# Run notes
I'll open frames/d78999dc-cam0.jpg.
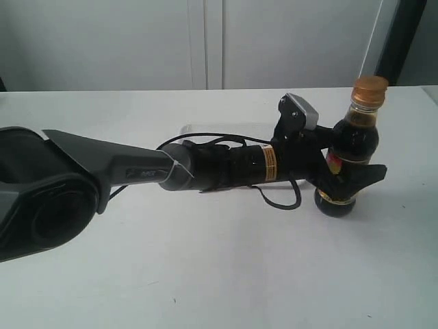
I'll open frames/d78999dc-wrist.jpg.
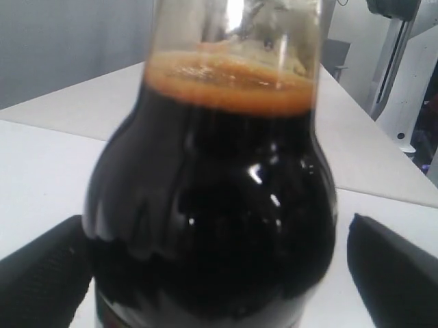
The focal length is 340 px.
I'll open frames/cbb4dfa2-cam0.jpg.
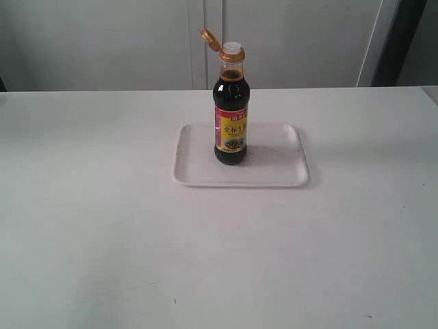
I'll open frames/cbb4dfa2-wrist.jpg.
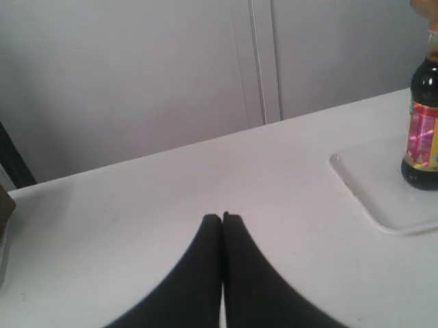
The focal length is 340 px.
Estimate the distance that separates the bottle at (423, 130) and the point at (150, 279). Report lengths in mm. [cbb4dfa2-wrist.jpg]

About 398 millimetres apart.

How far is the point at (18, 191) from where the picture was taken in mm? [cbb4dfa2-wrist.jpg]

Roughly 671 millimetres from the viewpoint.

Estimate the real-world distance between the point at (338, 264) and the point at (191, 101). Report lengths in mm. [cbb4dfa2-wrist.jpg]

Straight line: 737 millimetres.

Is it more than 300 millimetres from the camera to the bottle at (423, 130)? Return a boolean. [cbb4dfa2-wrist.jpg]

True

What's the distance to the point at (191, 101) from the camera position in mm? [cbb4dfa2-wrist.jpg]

Estimated at 1045 millimetres.

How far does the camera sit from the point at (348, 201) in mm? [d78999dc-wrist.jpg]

Roughly 412 millimetres from the viewpoint.

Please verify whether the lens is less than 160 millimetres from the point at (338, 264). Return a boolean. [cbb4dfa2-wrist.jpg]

False

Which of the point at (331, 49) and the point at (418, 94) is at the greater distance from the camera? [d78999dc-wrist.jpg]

I think the point at (331, 49).

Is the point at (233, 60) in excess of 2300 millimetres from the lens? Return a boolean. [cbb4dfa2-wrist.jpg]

False

